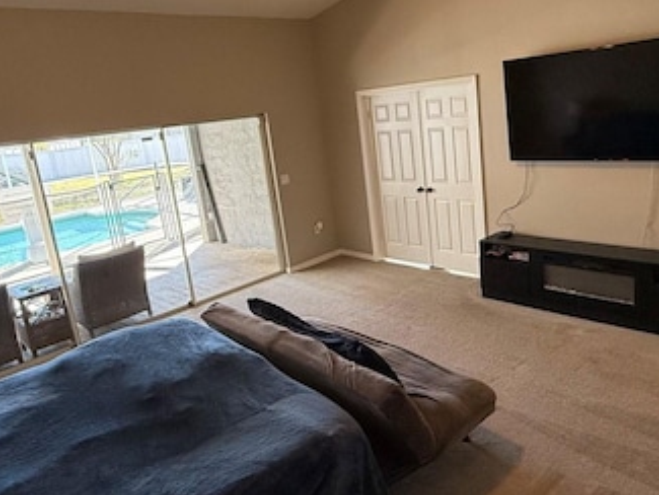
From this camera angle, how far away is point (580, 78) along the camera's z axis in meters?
3.84

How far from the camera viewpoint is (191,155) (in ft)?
26.1

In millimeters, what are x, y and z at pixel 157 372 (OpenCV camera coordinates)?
(-796, 575, 2617)

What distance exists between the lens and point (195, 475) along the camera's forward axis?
196cm

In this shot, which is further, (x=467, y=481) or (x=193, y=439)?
(x=467, y=481)

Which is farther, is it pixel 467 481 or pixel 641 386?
pixel 641 386

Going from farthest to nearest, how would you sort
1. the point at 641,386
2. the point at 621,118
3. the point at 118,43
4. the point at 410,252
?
the point at 410,252
the point at 118,43
the point at 621,118
the point at 641,386

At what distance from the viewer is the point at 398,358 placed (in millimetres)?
3098

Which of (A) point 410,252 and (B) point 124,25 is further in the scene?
(A) point 410,252

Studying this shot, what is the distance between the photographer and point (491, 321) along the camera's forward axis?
4.25 metres

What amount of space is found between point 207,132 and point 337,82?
2.56 m

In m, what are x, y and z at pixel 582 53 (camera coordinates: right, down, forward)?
(1.97, -1.50, 3.76)

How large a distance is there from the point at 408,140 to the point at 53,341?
3.85m

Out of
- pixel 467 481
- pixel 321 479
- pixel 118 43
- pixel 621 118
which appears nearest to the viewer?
pixel 321 479

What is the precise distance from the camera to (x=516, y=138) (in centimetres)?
441

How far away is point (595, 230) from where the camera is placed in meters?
4.21

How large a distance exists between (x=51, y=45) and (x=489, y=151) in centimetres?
389

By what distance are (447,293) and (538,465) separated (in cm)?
243

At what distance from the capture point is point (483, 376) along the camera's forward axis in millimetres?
3496

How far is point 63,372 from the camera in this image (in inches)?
109

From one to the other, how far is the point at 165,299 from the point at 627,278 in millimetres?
4449

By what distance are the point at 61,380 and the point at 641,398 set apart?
10.4ft

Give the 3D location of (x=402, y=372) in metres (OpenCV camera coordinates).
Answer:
(0.43, 0.67, 2.93)
